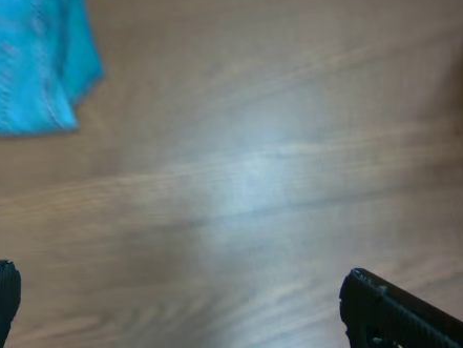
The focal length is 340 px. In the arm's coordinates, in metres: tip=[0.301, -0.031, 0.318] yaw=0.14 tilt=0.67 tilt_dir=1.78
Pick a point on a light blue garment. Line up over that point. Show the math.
Light blue garment: pixel (3, 65)
Where the gripper would land: (197, 243)
Offset right in the picture ≈ -0.242 m
Offset up in the picture ≈ 0.216 m
Picture right, in the arm's axes = (cos(yaw), sin(yaw)) = (cos(0.14), sin(0.14)) = (0.990, 0.140)
Picture up, in the arm's axes = (-sin(yaw), cos(yaw)) = (-0.140, 0.990)
Move = offset right × picture right + offset up × picture up = -0.242 × (0.990, 0.140) + 0.216 × (-0.140, 0.990) = (-0.270, 0.180) m
New position = tip + move = (0.301, -0.031) + (-0.270, 0.180) = (0.031, 0.149) m
Distance to move = √((-0.270)² + 0.180²) = 0.324 m
Already lined up (within 0.02 m)? 0.324 ≥ 0.02, so no
